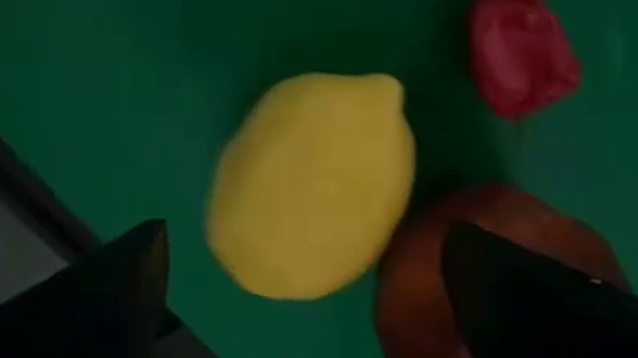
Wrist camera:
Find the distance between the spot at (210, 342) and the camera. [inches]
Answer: 8.5 inches.
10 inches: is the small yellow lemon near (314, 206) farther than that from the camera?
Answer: Nope.
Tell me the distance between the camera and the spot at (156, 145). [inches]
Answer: 6.6 inches.
